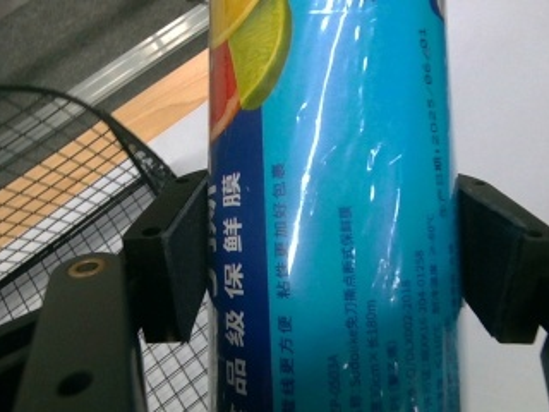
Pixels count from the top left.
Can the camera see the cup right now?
no
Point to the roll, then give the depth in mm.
x=333, y=206, 75 millimeters
